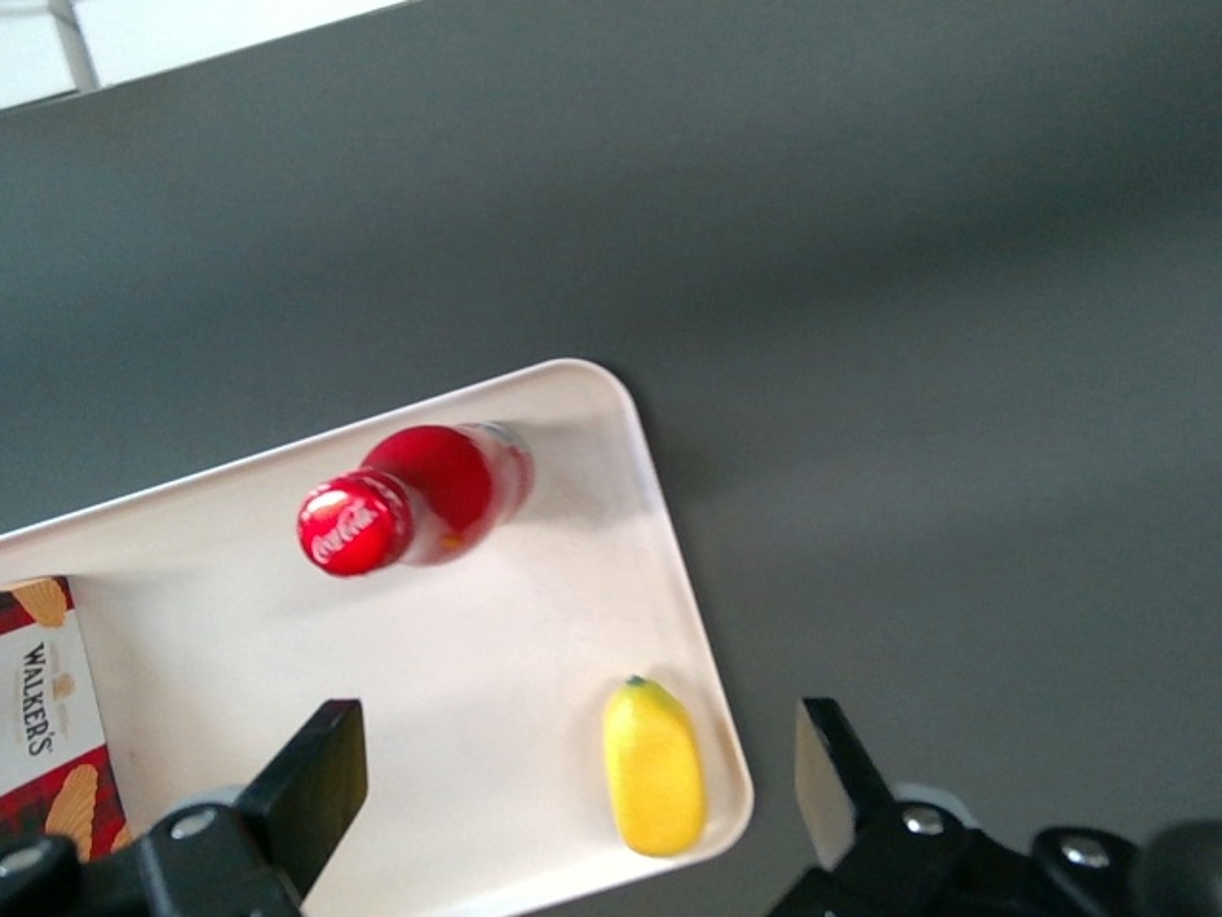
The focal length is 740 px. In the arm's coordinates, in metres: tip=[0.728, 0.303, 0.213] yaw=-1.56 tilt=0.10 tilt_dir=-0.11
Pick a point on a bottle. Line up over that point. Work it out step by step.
Bottle: pixel (434, 488)
Spot straight below the gripper: (598, 551)
Offset right in the image ~ -0.050 m
Offset up in the image ~ 0.042 m
Image right, in the arm's axes = (cos(yaw), sin(yaw)) = (cos(-1.56), sin(-1.56)) = (0.011, -1.000)
Image up, in the arm's axes = (-sin(yaw), cos(yaw)) = (1.000, 0.011)
Move = offset right * image right + offset up * image up = -0.050 * (0.011, -1.000) + 0.042 * (1.000, 0.011) = (0.041, 0.050) m
Goal = tip + move = (0.728, 0.303) + (0.041, 0.050) = (0.769, 0.353) m
Length of the move = sqrt(0.041**2 + 0.050**2) = 0.065 m
Lined up before the move (within 0.02 m)? 0.065 >= 0.02, so no
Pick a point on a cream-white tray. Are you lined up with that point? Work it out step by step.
Cream-white tray: pixel (485, 660)
Spot straight below the gripper: (598, 551)
Offset right in the image ~ -0.059 m
Offset up in the image ~ -0.055 m
Image right, in the arm's axes = (cos(yaw), sin(yaw)) = (cos(-1.56), sin(-1.56)) = (0.011, -1.000)
Image up, in the arm's axes = (-sin(yaw), cos(yaw)) = (1.000, 0.011)
Move = offset right * image right + offset up * image up = -0.059 * (0.011, -1.000) + (-0.055) * (1.000, 0.011) = (-0.056, 0.058) m
Goal = tip + move = (0.728, 0.303) + (-0.056, 0.058) = (0.672, 0.361) m
Length of the move = sqrt((-0.056)**2 + 0.058**2) = 0.081 m
Lined up (within 0.02 m)? 0.081 >= 0.02, so no
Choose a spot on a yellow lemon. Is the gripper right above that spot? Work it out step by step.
Yellow lemon: pixel (655, 774)
Spot straight below the gripper: (598, 551)
Offset right in the image ~ 0.025 m
Offset up in the image ~ -0.098 m
Image right, in the arm's axes = (cos(yaw), sin(yaw)) = (cos(-1.56), sin(-1.56)) = (0.011, -1.000)
Image up, in the arm's axes = (-sin(yaw), cos(yaw)) = (1.000, 0.011)
Move = offset right * image right + offset up * image up = 0.025 * (0.011, -1.000) + (-0.098) * (1.000, 0.011) = (-0.098, -0.026) m
Goal = tip + move = (0.728, 0.303) + (-0.098, -0.026) = (0.630, 0.277) m
Length of the move = sqrt((-0.098)**2 + (-0.026)**2) = 0.101 m
Lined up (within 0.02 m)? 0.101 >= 0.02, so no
